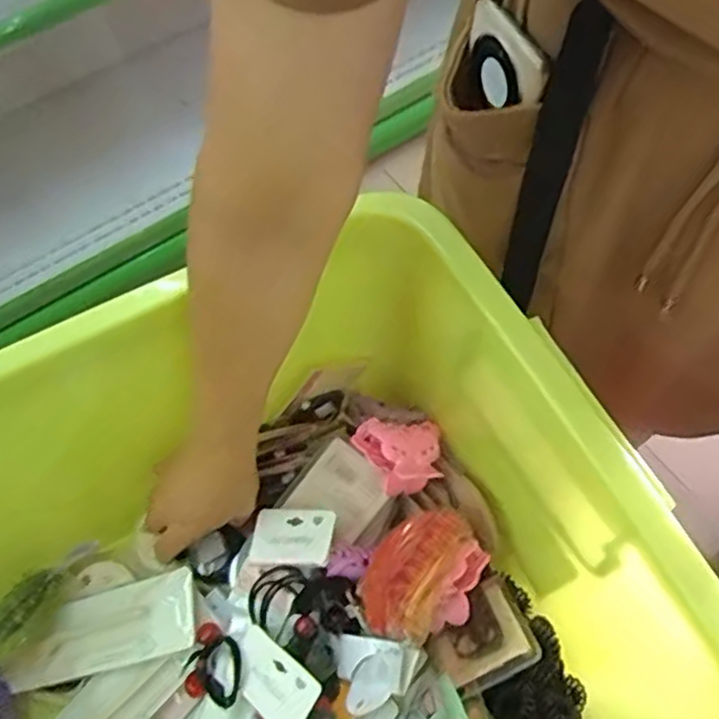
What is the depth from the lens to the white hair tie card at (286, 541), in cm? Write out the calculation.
Edge pixels: (251, 537), (332, 539)
Physical size parallel to the image plane ≈ 6.1 cm
Apparent size = √((332 − 251)² + (539 − 537)²) = 81 px
Focal length ≈ 680 px
Distance from the camera = focal length × physical size / apparent size = 680 × 6.1 / 81 = 51.2 cm
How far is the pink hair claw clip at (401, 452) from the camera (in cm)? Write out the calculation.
Edge pixels: (350, 442), (440, 442)
Physical size parallel to the image plane ≈ 7.2 cm
Apparent size = 440 − 350 = 90 px
Distance from the camera = focal length × physical size / apparent size = 680 × 7.2 / 90 = 54.4 cm
